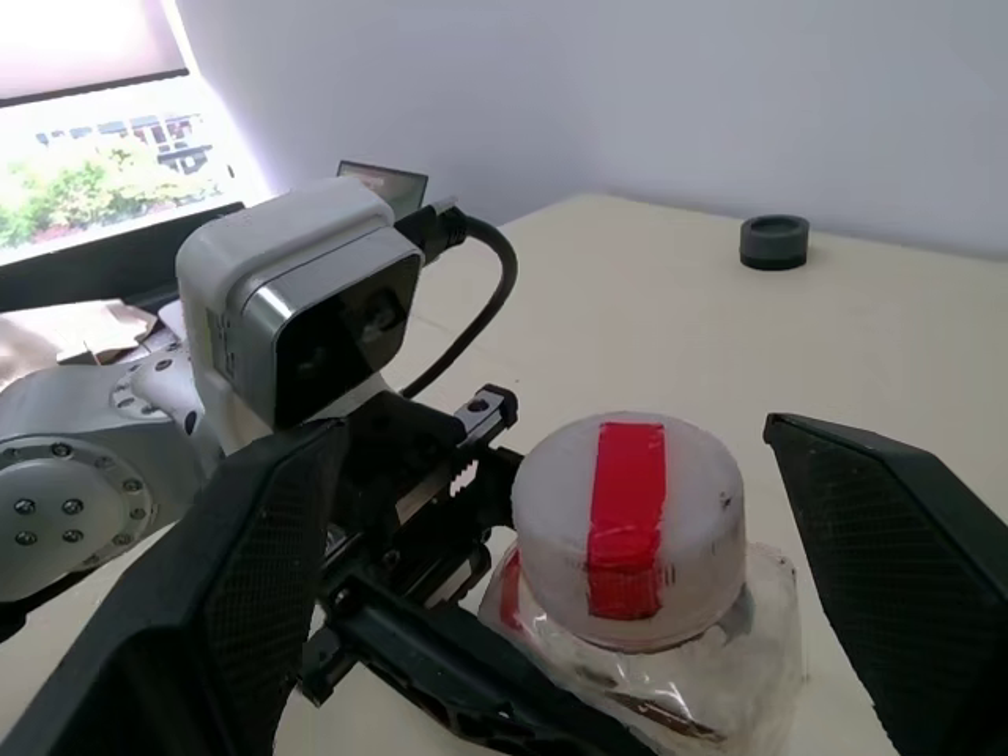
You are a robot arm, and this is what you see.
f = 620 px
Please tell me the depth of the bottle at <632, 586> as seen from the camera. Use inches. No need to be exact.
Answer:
Roughly 3 in.
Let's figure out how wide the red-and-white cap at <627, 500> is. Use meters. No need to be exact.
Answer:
Roughly 0.03 m.
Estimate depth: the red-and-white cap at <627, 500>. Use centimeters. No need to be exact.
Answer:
Somewhere near 9 cm.
